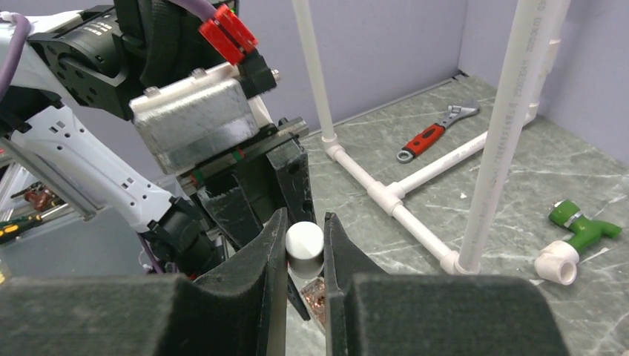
[INFO] lens-to-point at x=561, y=20 distance: 20.8 inches
[INFO] Euclidean the point at x=561, y=20–the point at x=44, y=102: 30.3 inches
[INFO] closer to viewer the point at x=411, y=59 vs the point at x=44, y=102: the point at x=44, y=102
[INFO] the point at x=524, y=199 to the point at x=411, y=59 dist: 17.9 inches
